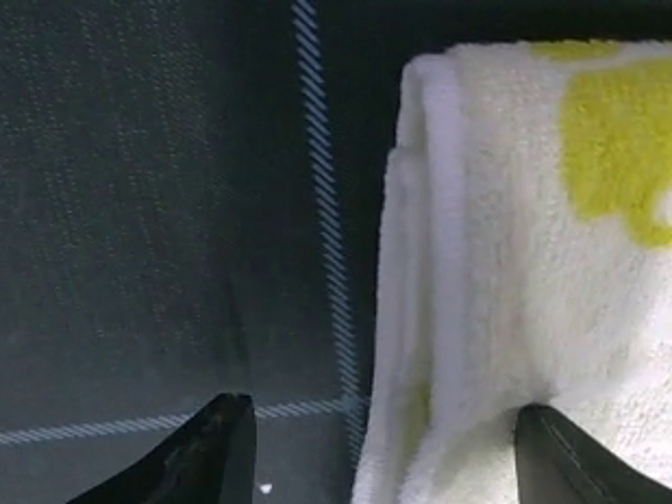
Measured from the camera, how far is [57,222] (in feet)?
0.465

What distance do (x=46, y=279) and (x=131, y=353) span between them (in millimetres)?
20

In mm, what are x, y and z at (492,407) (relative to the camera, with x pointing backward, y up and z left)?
(-129, -24, -24)

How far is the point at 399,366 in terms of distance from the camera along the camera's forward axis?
0.131 meters

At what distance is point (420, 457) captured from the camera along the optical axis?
13.3cm

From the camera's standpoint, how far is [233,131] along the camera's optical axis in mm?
134

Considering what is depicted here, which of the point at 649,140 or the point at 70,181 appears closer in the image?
the point at 649,140

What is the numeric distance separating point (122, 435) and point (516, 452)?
0.075 meters

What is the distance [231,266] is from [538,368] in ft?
0.176

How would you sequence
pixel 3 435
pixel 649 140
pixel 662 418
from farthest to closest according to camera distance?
pixel 3 435, pixel 662 418, pixel 649 140

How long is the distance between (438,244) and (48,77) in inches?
2.45

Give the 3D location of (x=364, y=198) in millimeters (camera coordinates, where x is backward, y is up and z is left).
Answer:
(-140, 8, -5)

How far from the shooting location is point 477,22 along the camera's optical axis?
0.126 meters

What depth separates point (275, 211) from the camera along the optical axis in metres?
0.141

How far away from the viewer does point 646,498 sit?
9.2 centimetres

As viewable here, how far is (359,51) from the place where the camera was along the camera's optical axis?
0.420 feet

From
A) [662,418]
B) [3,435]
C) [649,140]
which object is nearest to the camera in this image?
[649,140]

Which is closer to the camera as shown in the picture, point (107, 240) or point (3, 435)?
point (107, 240)

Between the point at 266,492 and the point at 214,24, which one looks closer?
the point at 214,24

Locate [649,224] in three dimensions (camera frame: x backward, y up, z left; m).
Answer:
(-0.117, 0.004, -0.044)

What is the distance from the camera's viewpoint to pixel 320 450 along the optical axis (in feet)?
0.547

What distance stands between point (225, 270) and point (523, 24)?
0.062 m

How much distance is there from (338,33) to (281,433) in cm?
7.7
